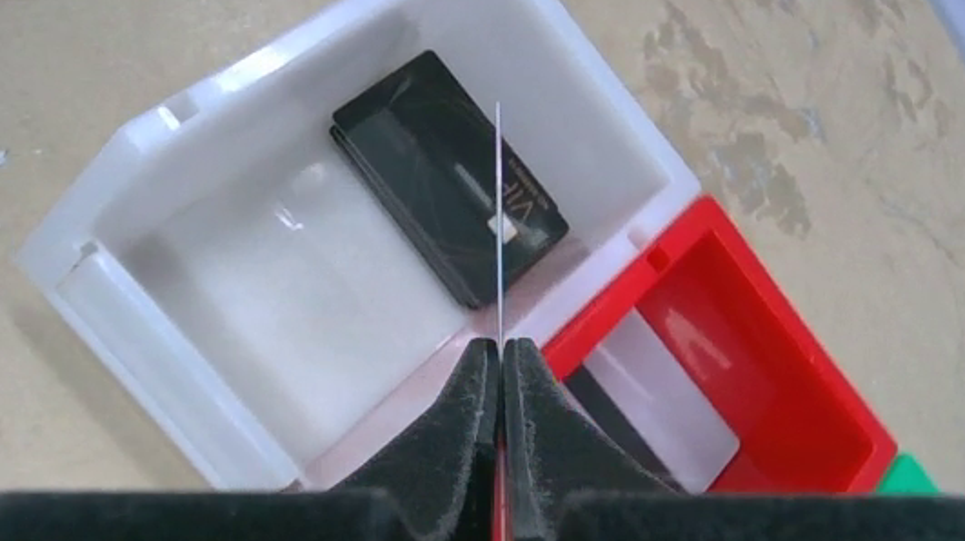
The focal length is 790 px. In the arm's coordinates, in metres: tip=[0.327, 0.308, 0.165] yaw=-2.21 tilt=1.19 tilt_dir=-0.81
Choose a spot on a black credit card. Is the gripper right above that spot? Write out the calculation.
Black credit card: at (411, 131)
Where the gripper would land: (336, 415)
Offset right in the picture: about 0.020 m
Offset up in the picture: about 0.109 m
Picture right, in the arm's axes = (cos(yaw), sin(yaw)) = (cos(-2.21), sin(-2.21)) = (-0.597, -0.803)
Picture up, in the arm's axes = (-sin(yaw), cos(yaw)) = (0.803, -0.597)
Move = offset right * picture right + offset up * picture up = 0.020 * (-0.597, -0.803) + 0.109 * (0.803, -0.597) = (0.076, -0.081) m
Target = tip + move = (0.327, 0.308) + (0.076, -0.081) = (0.403, 0.227) m
Length of the move = sqrt(0.076^2 + (-0.081)^2) = 0.111 m
Lined up (within 0.02 m)? 0.111 >= 0.02, so no
